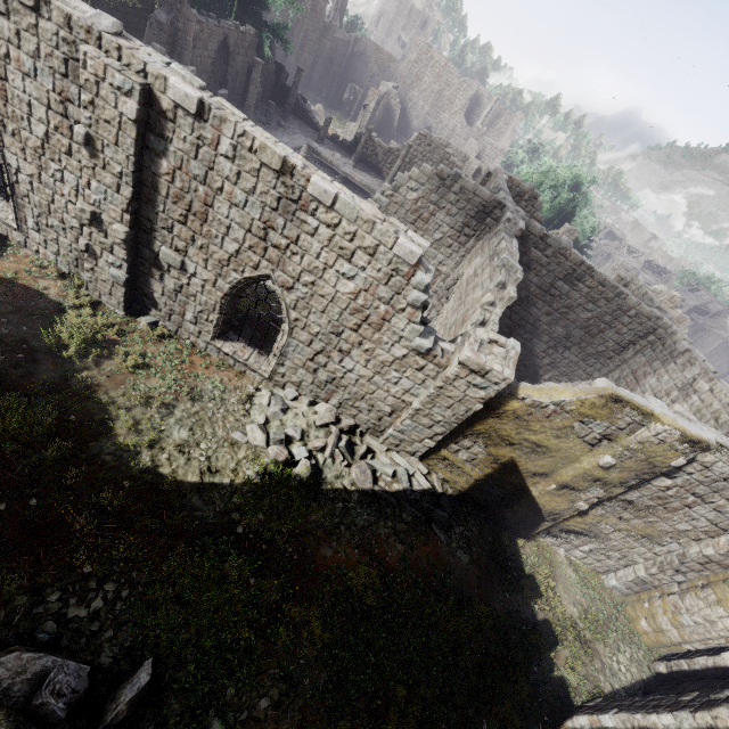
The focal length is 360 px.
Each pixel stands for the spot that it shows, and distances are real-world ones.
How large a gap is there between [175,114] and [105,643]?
1003 centimetres

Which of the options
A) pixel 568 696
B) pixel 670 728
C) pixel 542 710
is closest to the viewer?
pixel 670 728

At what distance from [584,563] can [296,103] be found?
127ft

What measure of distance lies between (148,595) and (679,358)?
1998cm

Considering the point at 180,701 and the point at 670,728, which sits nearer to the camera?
the point at 180,701

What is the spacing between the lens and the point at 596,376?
18.8 metres

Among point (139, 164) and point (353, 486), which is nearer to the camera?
point (139, 164)

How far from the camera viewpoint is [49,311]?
392 inches

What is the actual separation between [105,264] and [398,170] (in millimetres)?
27349

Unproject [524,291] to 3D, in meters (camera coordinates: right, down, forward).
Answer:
(7.69, -3.53, 17.52)

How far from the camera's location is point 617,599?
12.6 m

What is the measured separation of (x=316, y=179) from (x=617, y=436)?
378 inches

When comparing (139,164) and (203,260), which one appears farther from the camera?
(203,260)

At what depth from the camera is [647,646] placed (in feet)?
38.9

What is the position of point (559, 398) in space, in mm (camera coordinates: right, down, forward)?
(4903, 843, 9148)

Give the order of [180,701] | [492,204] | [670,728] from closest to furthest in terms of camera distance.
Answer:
[180,701]
[670,728]
[492,204]

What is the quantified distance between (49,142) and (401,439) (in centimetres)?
1174

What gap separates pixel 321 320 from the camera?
382 inches

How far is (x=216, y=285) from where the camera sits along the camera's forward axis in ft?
32.5

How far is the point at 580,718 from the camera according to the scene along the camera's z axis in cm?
854

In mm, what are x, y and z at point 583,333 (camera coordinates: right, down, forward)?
(10856, -1551, 18047)

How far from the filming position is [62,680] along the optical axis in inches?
207

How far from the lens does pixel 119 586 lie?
6723mm
